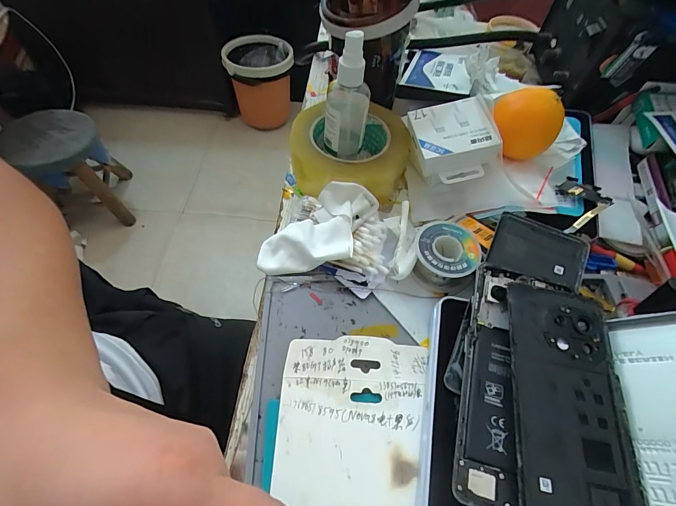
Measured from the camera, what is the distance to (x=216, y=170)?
4.780ft

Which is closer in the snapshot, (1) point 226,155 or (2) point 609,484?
(2) point 609,484

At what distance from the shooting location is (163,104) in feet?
5.248

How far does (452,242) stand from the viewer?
0.958ft

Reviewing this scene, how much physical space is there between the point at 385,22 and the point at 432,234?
0.672 ft

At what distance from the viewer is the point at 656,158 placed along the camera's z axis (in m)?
0.368

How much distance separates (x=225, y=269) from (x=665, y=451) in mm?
1080

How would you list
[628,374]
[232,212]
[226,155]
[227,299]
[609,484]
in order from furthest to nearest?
[226,155] > [232,212] > [227,299] > [628,374] > [609,484]

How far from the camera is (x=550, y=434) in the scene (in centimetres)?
21.3

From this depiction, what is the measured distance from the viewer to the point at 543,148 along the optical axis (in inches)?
13.89

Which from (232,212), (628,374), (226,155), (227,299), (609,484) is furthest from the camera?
(226,155)

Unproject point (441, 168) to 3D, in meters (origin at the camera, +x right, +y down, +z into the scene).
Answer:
(0.099, -0.081, 0.334)

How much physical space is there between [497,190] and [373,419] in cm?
23.6

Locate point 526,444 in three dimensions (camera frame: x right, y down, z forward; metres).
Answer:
(0.112, 0.114, 0.208)

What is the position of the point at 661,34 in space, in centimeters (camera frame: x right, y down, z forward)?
(30.3, -20.5, 32.8)

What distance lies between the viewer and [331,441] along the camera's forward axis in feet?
0.753

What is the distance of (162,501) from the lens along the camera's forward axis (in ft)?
0.380

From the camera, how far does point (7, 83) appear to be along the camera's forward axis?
125.6cm

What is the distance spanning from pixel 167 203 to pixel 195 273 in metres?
0.346

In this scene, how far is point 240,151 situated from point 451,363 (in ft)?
4.611

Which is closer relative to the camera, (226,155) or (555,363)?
(555,363)

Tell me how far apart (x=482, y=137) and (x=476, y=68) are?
12.3cm

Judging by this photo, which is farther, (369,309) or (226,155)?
(226,155)
